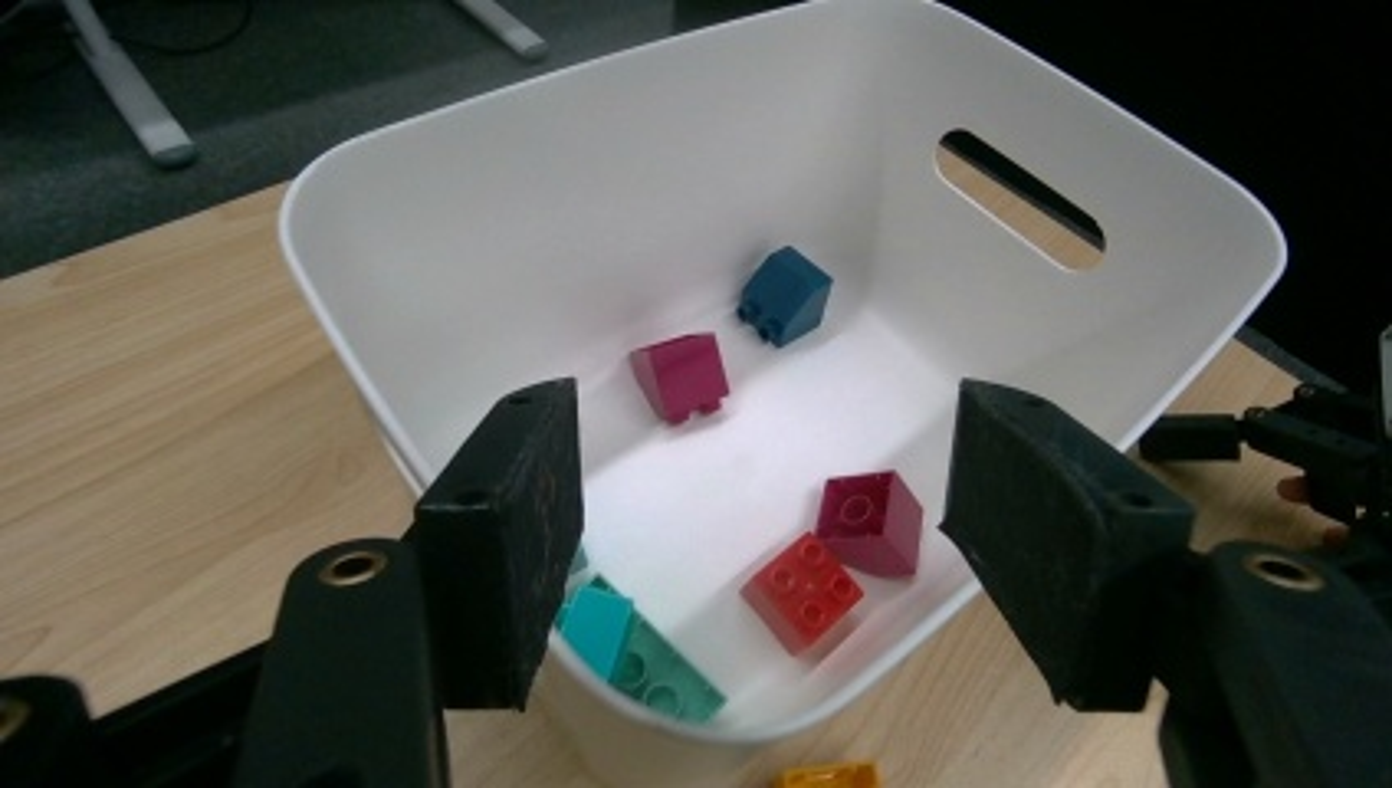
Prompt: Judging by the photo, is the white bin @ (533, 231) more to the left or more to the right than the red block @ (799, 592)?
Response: Left

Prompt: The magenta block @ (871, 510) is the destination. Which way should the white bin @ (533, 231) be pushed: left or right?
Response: Right

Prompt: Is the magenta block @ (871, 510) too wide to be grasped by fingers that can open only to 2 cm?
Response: Yes

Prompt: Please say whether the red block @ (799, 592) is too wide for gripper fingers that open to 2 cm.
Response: Yes

